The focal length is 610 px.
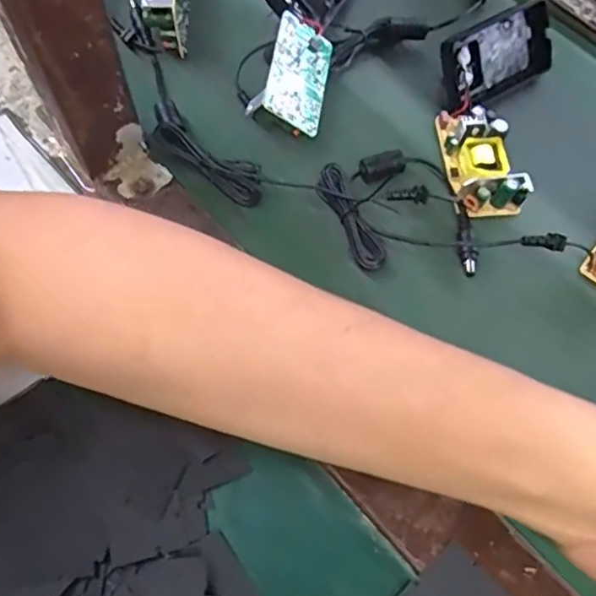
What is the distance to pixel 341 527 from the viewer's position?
29.6cm

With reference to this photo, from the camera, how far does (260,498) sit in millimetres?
300

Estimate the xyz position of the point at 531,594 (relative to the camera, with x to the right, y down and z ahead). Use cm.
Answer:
(10.7, 13.6, 27.8)

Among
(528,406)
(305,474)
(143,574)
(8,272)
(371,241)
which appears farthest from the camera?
(371,241)

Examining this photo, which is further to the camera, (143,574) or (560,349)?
(560,349)

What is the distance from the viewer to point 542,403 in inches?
8.35

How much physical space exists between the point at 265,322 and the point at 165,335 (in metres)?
0.039

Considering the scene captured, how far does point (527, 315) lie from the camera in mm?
378

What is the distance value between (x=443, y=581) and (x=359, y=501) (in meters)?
0.052

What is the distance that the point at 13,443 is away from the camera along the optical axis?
294mm

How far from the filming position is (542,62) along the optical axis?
0.421 metres

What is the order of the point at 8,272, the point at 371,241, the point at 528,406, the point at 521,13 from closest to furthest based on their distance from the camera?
the point at 528,406 < the point at 8,272 < the point at 371,241 < the point at 521,13

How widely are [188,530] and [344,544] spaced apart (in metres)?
0.074

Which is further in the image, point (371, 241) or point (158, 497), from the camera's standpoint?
point (371, 241)

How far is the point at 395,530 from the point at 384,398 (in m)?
0.101

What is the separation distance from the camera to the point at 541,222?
37.5cm

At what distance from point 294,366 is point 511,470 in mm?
84

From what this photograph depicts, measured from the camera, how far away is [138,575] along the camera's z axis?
27.3 cm

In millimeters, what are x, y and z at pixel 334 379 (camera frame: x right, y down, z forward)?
(14, 30, 225)

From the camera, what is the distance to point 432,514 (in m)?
0.294

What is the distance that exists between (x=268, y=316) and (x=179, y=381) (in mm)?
47

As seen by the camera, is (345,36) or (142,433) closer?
(142,433)

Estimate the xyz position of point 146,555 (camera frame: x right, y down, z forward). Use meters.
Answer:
(-0.069, 0.117, 0.276)
